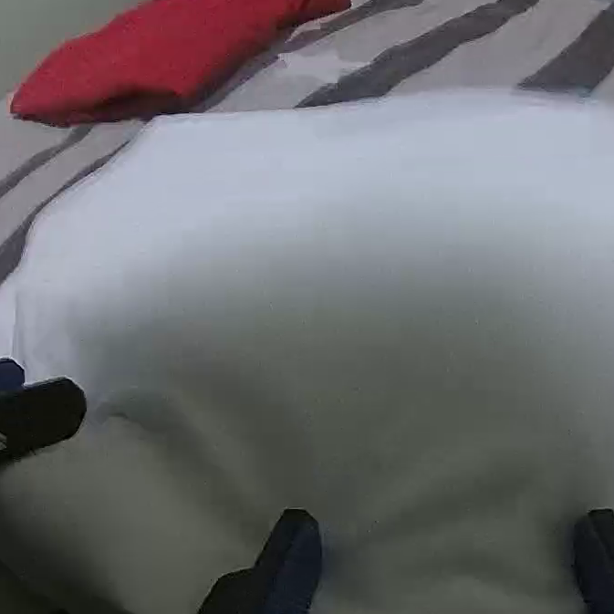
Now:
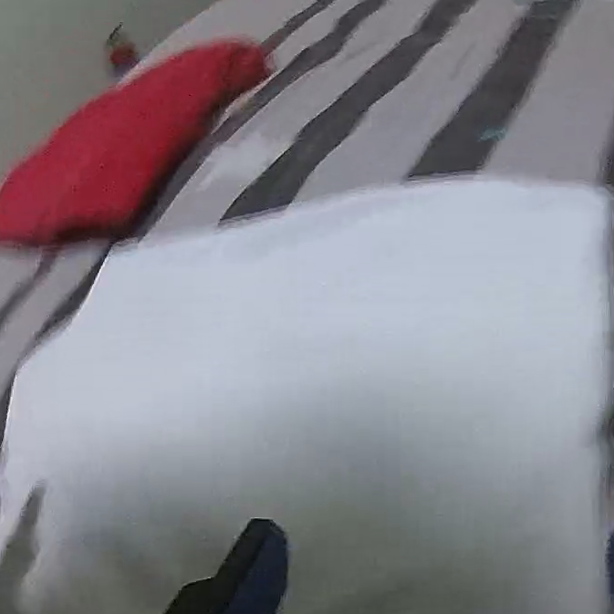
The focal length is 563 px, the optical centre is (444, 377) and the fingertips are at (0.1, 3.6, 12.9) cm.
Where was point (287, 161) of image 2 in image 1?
[364, 76]
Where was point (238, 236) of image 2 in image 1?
[320, 116]
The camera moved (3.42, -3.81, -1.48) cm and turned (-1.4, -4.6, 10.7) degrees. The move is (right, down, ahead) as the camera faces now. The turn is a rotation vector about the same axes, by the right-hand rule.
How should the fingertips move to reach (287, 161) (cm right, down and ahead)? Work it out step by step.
Match in image 1: (364, 76)
Lens distortion: too large to triangulate
Depth by eye ≈ 27.2 cm
Right of the camera ≈ -8.2 cm
Down from the camera ≈ -11.4 cm
Offset = (right, down, depth) − fingertips = (-8.2, -11.4, 27.2) − (0.1, 3.6, 12.9) = (-8.3, -15.0, 14.3) cm
Between the fingers? no
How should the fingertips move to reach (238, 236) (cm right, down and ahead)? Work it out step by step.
Match in image 1: (320, 116)
Lens distortion: too large to triangulate
Depth by eye ≈ 23.8 cm
Right of the camera ≈ -9.3 cm
Down from the camera ≈ -6.4 cm
Offset = (right, down, depth) − fingertips = (-9.3, -6.4, 23.8) − (0.1, 3.6, 12.9) = (-9.4, -10.0, 10.9) cm
Between the fingers? no
